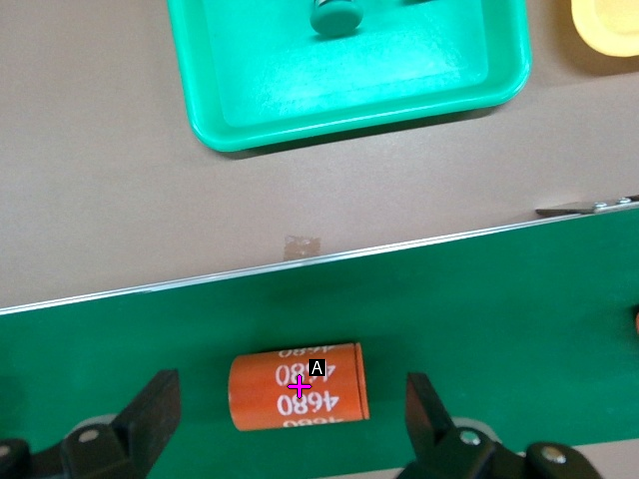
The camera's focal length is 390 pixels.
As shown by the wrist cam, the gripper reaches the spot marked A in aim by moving down.
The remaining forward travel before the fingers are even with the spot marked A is 2.1 in.
